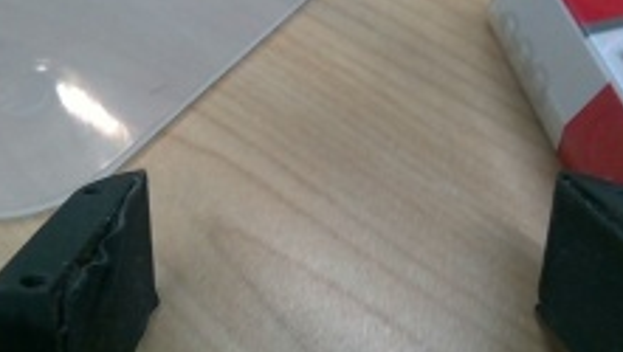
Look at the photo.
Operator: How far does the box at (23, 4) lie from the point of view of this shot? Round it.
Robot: Around 14 centimetres.
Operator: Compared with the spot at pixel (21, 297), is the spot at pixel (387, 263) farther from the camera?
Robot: Yes
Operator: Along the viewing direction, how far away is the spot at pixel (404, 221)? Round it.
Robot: 11 centimetres or so.
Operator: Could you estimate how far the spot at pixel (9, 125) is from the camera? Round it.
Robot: The camera is 12 centimetres from the spot at pixel (9, 125).
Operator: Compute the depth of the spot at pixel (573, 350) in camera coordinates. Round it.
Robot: Estimated at 9 centimetres.
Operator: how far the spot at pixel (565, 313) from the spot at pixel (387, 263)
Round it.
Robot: I get 3 centimetres.
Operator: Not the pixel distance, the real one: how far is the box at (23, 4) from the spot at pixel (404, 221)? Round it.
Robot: Best guess: 10 centimetres.
